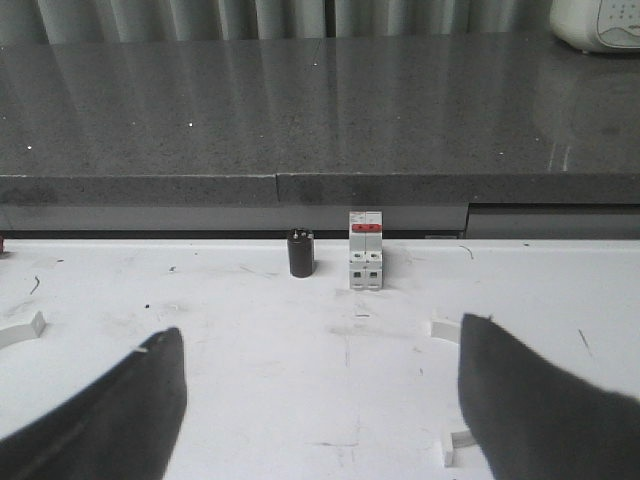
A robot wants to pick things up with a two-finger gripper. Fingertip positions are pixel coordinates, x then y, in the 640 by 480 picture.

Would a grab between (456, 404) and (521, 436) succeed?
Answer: No

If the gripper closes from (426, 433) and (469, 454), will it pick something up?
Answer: Yes

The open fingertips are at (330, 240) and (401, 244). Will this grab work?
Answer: Yes

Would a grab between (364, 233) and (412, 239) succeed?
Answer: No

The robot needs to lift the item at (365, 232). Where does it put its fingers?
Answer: [[339, 244], [391, 245]]

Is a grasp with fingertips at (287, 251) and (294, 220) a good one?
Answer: No

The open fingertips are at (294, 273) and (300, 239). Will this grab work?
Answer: Yes

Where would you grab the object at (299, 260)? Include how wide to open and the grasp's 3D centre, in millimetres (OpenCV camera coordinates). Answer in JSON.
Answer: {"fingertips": [[279, 251], [325, 252]], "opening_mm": 54, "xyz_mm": [-17, 27, 570]}

